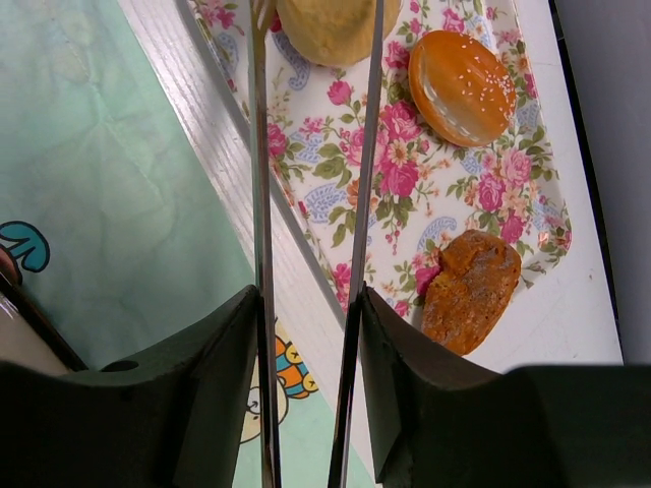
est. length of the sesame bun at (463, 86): 79 millimetres.
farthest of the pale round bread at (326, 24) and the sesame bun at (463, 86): The sesame bun.
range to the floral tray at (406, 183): 273 millimetres.
